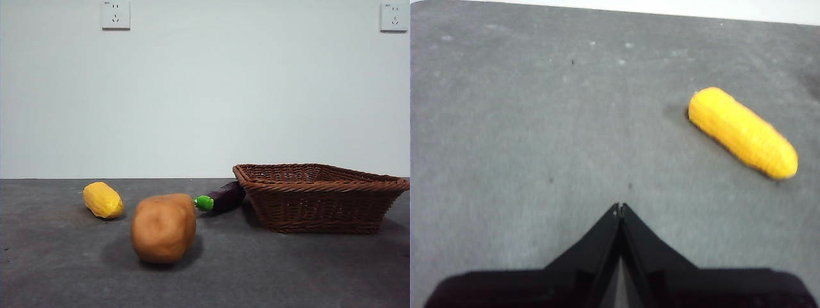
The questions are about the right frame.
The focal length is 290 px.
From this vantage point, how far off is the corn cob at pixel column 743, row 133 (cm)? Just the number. 29.3
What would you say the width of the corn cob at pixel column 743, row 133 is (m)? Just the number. 0.046
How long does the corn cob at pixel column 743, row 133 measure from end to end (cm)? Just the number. 13.5
